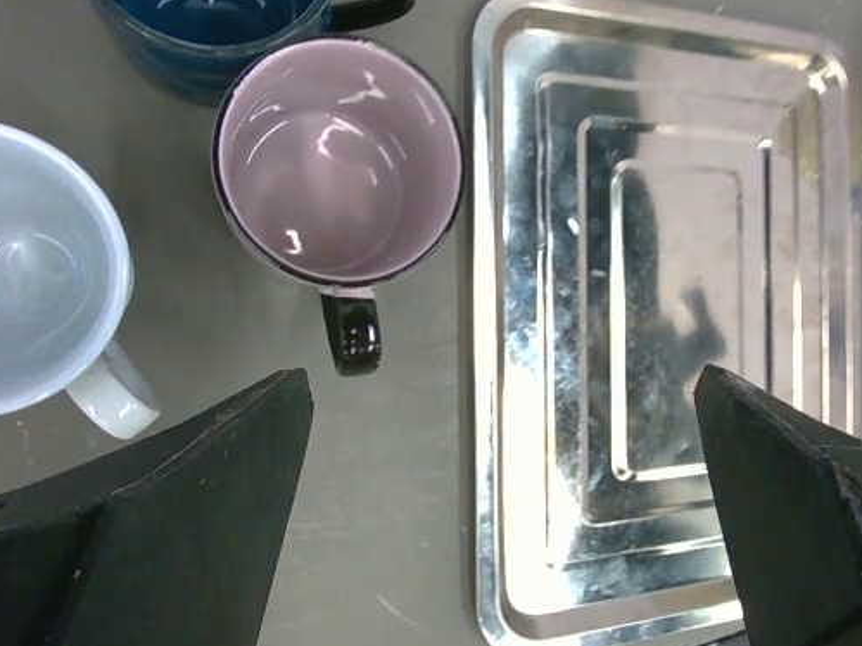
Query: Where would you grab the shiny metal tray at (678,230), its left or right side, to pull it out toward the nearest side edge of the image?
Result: Right.
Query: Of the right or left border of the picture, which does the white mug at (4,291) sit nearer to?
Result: Left.
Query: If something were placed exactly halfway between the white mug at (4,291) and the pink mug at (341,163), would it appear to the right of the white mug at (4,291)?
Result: Yes.
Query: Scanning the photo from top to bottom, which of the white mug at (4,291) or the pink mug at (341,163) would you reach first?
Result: The pink mug.
